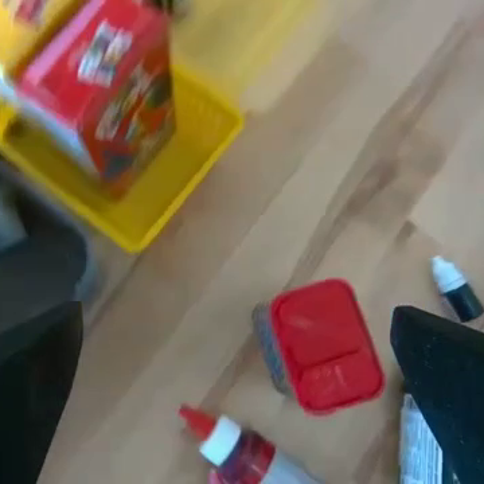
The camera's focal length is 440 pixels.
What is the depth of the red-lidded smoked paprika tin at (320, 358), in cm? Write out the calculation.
True span ≈ 6.3 cm
Edges: (298, 289), (337, 408)
Span in the image = √((337 - 298)² + (408 - 289)²) = 125 px
Depth = focal length · true span / span in the image = 440 · 6.3 / 125 = 22.2 cm
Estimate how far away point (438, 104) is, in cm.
34.1
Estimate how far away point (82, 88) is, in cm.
20.1
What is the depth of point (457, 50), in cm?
35.0
